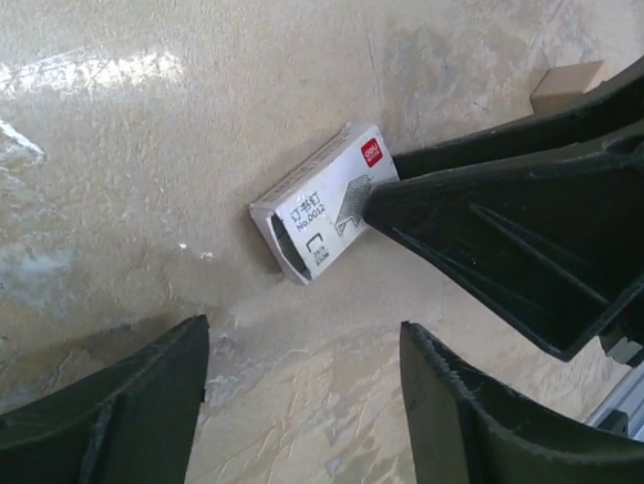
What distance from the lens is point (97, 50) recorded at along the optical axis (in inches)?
5.33

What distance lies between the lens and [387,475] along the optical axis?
23.7 cm

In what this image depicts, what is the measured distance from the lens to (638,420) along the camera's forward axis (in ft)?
1.513

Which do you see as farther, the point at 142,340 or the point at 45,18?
the point at 142,340

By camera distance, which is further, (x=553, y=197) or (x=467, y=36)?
(x=467, y=36)

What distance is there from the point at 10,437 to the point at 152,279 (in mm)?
85

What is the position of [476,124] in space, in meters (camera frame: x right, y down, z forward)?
(0.077, -0.059, 0.249)

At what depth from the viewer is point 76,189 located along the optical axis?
0.136 metres

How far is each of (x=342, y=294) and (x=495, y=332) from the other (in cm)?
12.6

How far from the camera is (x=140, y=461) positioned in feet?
0.306

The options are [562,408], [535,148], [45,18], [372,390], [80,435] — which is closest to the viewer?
[80,435]

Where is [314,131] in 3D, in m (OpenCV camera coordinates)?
(-0.003, -0.040, 0.185)

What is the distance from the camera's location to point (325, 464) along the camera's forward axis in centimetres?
20.9

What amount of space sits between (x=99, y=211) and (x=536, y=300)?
5.32 inches

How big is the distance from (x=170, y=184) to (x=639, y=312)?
0.148 metres

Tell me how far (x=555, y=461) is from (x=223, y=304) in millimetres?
132

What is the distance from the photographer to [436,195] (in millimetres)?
159

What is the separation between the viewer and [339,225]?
0.582 ft

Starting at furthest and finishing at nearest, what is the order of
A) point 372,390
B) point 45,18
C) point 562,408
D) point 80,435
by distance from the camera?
1. point 562,408
2. point 372,390
3. point 45,18
4. point 80,435

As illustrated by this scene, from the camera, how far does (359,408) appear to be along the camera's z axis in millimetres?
219

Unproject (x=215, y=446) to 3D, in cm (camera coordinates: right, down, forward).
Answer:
(-3.7, 7.1, 17.4)

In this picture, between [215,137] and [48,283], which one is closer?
[48,283]

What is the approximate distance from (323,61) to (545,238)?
0.099 m
